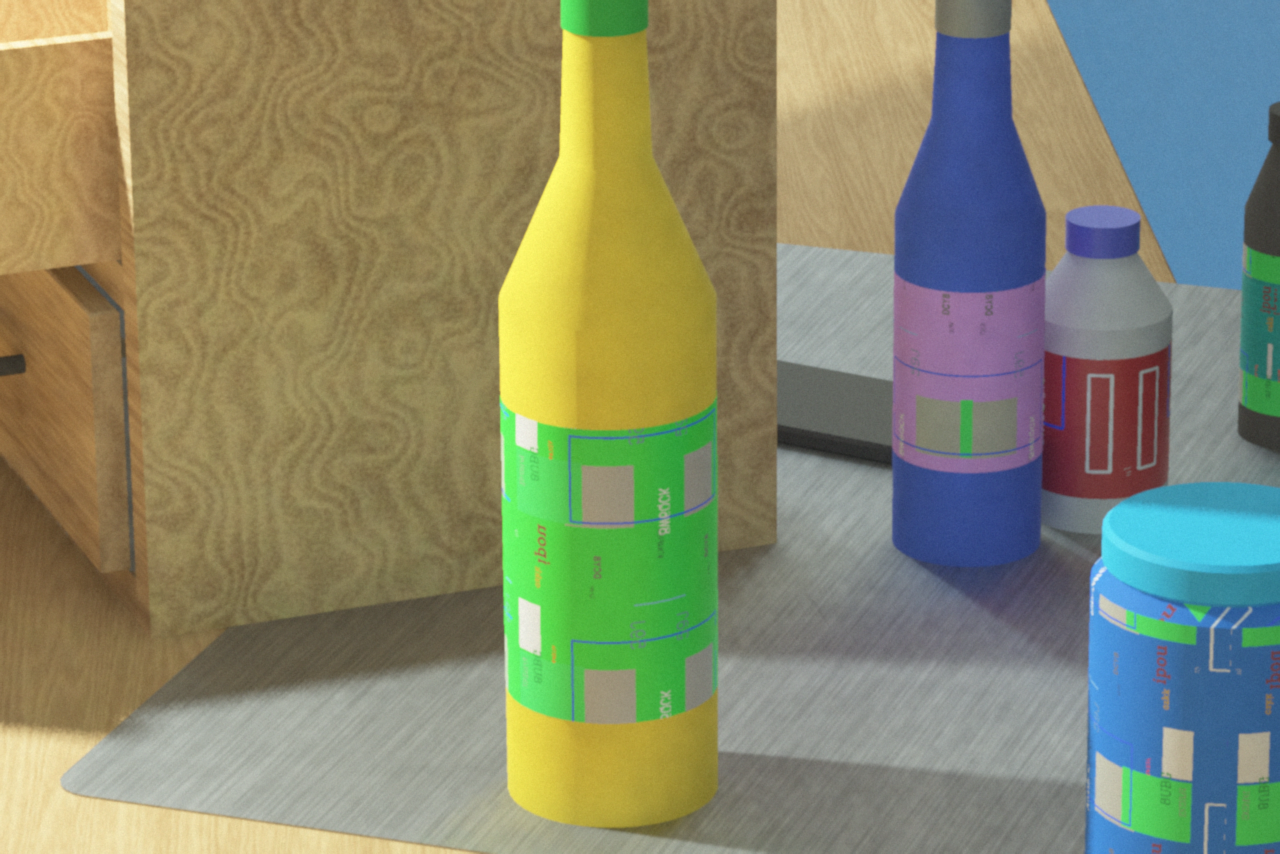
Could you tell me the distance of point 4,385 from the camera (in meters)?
2.188

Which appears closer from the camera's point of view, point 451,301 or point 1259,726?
point 1259,726

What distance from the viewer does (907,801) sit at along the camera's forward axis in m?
1.918

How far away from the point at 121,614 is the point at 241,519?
2.68 inches

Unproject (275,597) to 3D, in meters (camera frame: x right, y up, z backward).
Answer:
(-0.142, -0.066, -2.083)

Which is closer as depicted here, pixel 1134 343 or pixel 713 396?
pixel 713 396

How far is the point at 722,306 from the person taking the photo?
83.28 inches

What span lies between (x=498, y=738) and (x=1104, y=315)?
0.329 meters

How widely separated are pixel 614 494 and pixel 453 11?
0.261m

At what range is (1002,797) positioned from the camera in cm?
192.0

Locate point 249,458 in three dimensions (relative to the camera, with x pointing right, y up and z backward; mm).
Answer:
(-150, -12, -2060)

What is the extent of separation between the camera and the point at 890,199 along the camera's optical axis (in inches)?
102.03

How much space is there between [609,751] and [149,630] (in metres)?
0.257

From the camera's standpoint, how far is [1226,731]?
69.98 inches

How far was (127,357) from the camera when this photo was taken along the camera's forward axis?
2045mm

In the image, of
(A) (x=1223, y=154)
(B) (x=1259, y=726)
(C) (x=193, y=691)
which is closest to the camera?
(B) (x=1259, y=726)

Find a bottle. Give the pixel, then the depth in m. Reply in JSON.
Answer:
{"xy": [969, 312], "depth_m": 2.096}

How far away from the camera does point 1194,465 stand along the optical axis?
88.15 inches
